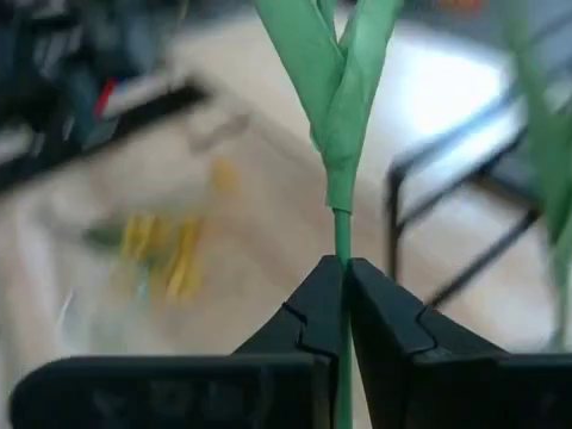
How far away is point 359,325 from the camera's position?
8.7cm

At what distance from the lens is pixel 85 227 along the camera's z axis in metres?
0.500

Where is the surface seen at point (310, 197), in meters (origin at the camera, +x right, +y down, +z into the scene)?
(0.030, -0.021, 0.463)

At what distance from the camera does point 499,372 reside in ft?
0.110

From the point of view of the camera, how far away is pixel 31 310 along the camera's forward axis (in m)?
0.420

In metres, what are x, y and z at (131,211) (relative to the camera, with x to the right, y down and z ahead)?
(-0.194, -0.004, 0.507)

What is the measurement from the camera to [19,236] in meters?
0.511

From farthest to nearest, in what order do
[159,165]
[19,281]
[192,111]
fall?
1. [192,111]
2. [159,165]
3. [19,281]

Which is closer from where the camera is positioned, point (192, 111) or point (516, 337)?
point (516, 337)

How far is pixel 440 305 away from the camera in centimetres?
33.1

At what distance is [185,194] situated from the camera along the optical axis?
0.511m

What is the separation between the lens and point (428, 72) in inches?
13.01

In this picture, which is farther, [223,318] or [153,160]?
[153,160]

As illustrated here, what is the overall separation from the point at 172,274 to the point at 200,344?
9.5 cm

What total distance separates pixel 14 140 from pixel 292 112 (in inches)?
21.02

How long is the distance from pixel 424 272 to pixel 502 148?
0.496 feet

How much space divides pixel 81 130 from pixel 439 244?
0.534 metres
